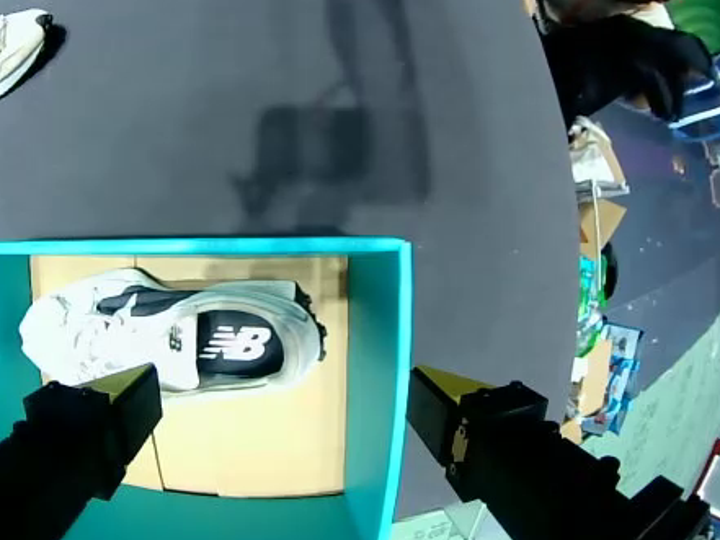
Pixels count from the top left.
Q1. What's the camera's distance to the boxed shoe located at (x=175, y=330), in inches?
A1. about 8.6 inches

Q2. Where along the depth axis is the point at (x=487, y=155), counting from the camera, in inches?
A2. about 15.1 inches

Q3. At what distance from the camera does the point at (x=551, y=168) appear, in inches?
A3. about 16.2 inches

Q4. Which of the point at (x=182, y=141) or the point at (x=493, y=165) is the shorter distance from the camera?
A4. the point at (x=182, y=141)

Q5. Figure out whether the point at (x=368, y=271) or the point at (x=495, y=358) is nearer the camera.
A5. the point at (x=368, y=271)

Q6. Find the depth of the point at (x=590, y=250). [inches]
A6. about 33.0 inches

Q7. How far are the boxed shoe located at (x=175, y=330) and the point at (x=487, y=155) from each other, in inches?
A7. about 14.8 inches

